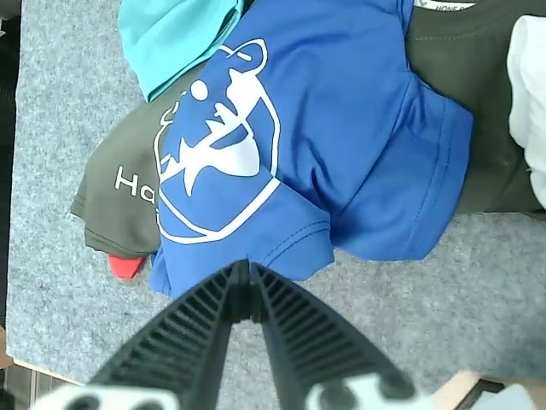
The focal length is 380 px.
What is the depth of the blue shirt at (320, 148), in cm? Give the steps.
Physical size ~ 19.8 cm
Endpoints: (155, 148), (468, 148)
Size in pixels = 468 - 155 = 313 px
Distance = focal length * physical size / size in pixels = 380 * 19.8 / 313 = 24.0 cm
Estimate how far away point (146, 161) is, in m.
0.270
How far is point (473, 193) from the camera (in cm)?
23.3
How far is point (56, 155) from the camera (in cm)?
38.6
